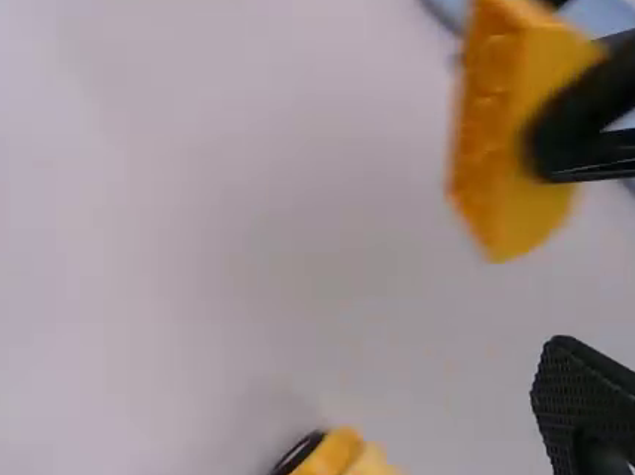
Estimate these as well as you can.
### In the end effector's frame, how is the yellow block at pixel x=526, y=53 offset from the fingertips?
right 0.052 m, then up 0.042 m, then forward 0.041 m

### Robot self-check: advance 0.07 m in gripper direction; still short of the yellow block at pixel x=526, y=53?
no

